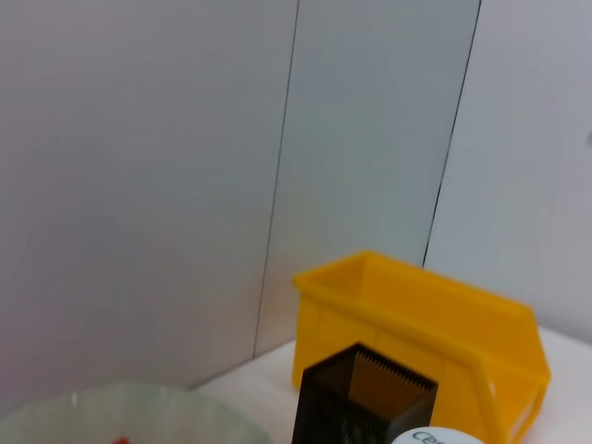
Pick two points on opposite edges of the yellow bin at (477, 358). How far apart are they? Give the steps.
Real span: about 24.1 cm
Edges: (299, 308), (548, 384)
Span in the image = sqrt((548 - 299)^2 + (384 - 308)^2) = 260 px
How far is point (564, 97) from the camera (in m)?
0.767
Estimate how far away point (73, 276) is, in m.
0.413
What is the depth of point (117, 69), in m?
0.393
